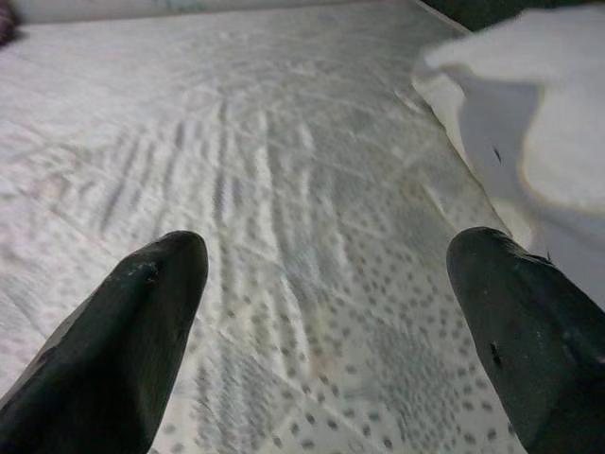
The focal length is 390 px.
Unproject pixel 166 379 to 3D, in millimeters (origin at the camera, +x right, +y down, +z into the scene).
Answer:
(-28, 30, 76)

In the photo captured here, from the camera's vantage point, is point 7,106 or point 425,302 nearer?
point 425,302

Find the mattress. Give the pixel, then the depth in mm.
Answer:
(302, 256), 415 mm

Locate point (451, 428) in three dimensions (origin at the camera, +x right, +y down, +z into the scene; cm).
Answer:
(10.9, 15.0, 28.5)

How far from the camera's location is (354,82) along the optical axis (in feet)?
2.528

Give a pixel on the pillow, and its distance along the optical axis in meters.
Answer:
(539, 113), 0.392 meters

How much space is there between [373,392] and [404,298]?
0.333ft

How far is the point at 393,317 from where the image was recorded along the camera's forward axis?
0.357 m

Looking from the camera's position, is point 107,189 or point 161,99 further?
point 161,99

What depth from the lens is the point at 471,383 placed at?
0.310 m

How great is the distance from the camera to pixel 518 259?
2.96 inches

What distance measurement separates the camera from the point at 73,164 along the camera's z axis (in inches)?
22.53

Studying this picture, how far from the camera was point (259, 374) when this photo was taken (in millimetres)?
318

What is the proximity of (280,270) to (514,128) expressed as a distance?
0.296 m

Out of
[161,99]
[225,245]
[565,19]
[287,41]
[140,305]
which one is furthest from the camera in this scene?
[287,41]

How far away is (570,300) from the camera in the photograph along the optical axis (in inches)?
2.46

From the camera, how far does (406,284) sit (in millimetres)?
387

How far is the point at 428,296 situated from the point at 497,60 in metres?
0.328

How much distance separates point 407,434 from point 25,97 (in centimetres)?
88.8
